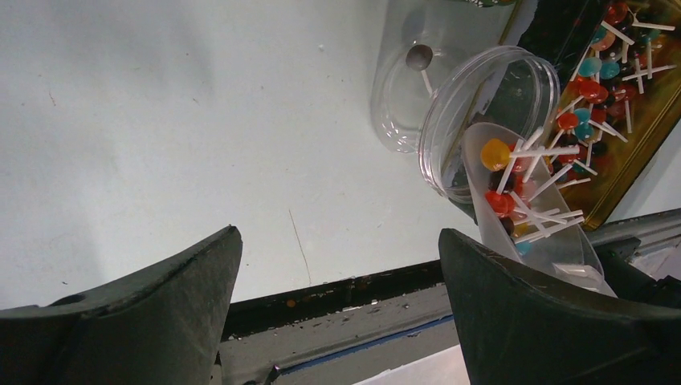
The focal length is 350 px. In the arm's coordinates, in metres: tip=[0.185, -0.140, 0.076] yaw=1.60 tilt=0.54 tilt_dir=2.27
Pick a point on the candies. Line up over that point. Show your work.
Candies: pixel (514, 188)
Where the gripper would land: (286, 165)
Gap right in the image ≈ 0.092 m
Gap up in the image ≈ 0.004 m
Image right, in the arm's axes = (cos(yaw), sin(yaw)) = (cos(1.60), sin(1.60)) = (-0.029, 1.000)
Image up, in the arm's axes = (-sin(yaw), cos(yaw)) = (-1.000, -0.029)
Move = gap right · image right + gap up · image up = 0.092 · (-0.029, 1.000) + 0.004 · (-1.000, -0.029) = (-0.007, 0.092) m
Goal = tip + move = (0.185, -0.140) + (-0.007, 0.092) = (0.178, -0.048) m
Distance to move = √((-0.007)² + 0.092²) = 0.092 m
Lined up before the move (within 0.02 m)? 0.092 ≥ 0.02, so no
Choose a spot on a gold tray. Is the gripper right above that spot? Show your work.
Gold tray: pixel (642, 136)
Where the gripper would land: (286, 165)
Gap right in the image ≈ 0.307 m
Gap up in the image ≈ -0.021 m, ignoring height (the point only appears above the landing spot because of the viewpoint)
Image right, in the arm's axes = (cos(yaw), sin(yaw)) = (cos(1.60), sin(1.60)) = (-0.029, 1.000)
Image up, in the arm's axes = (-sin(yaw), cos(yaw)) = (-1.000, -0.029)
Move = gap right · image right + gap up · image up = 0.307 · (-0.029, 1.000) + (-0.021) · (-1.000, -0.029) = (0.012, 0.308) m
Goal = tip + move = (0.185, -0.140) + (0.012, 0.308) = (0.197, 0.168) m
Distance to move = √(0.012² + 0.308²) = 0.308 m
Lined up (within 0.02 m)? 0.308 ≥ 0.02, so no
